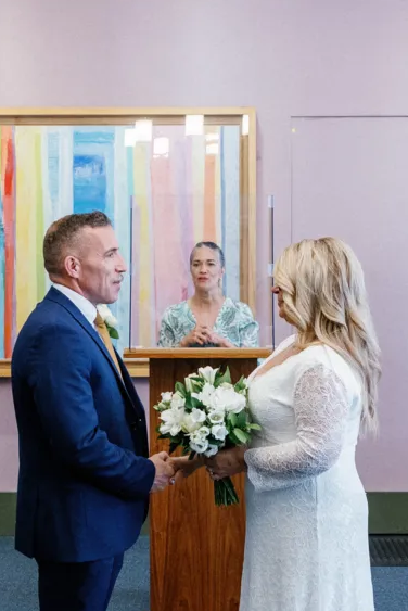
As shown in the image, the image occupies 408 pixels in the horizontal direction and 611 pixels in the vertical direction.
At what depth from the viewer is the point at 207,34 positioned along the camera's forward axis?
19.9ft

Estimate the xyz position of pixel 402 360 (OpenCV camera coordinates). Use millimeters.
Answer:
(1150, 323, 6061)

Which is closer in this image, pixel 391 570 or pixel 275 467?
pixel 275 467

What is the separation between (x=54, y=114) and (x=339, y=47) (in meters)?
1.68

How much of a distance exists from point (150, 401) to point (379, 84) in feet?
9.07

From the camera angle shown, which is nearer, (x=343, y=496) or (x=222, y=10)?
(x=343, y=496)

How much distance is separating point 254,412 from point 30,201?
11.7ft

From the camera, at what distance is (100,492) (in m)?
2.65

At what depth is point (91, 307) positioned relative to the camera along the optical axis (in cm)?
279

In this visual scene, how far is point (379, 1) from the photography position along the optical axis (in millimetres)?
6076

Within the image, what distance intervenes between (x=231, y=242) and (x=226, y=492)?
3.15 m

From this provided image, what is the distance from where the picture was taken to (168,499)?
13.8 ft

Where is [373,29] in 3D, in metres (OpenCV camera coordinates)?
(0.97, -1.58, 6.07)

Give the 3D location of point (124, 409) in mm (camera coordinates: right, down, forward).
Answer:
(-216, 283, 2812)

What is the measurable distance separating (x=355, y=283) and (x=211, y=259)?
8.38 feet

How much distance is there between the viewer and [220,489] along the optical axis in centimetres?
297

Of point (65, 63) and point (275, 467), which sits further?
point (65, 63)

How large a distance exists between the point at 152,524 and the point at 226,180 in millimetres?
2410

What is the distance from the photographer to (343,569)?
8.53 ft

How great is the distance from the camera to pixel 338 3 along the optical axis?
239 inches

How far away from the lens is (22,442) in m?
2.72
